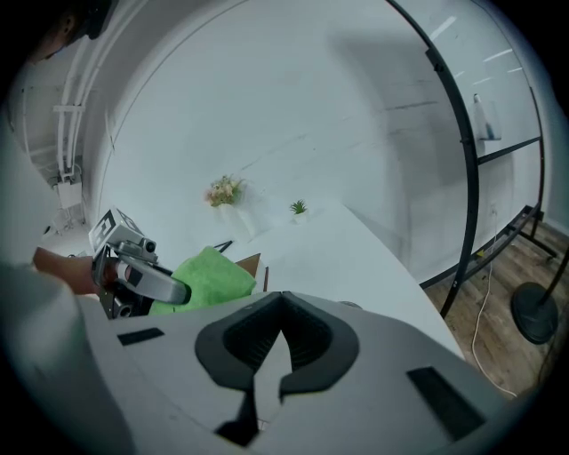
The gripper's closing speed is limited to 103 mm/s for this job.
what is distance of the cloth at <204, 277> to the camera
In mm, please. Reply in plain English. The cloth at <204, 277> lies at roughly 133 mm from the camera.
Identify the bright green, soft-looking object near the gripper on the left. It is a green cloth.
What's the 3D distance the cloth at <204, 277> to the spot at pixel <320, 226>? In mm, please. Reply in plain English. The distance of the cloth at <204, 277> from the spot at pixel <320, 226> is about 371 mm.
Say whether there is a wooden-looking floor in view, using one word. Yes
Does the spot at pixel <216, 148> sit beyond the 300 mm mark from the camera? yes
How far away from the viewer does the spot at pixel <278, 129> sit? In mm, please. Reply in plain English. The spot at pixel <278, 129> sits 480 mm from the camera.
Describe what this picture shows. A fisheye view shows a white table against a white wall with a green cloth, small plants and a hand-held gripper on the left, and a black-framed whiteboard or glass panel standing on the right.
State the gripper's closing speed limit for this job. 103 mm/s
